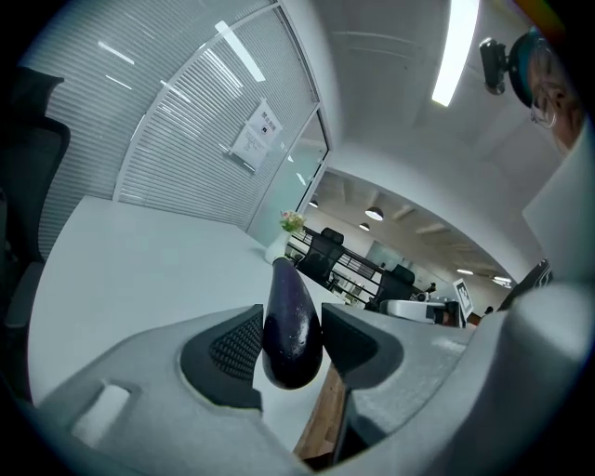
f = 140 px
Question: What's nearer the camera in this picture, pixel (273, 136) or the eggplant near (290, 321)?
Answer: the eggplant near (290, 321)

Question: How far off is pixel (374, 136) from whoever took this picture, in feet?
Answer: 6.8 feet

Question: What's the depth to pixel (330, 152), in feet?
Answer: 7.2 feet

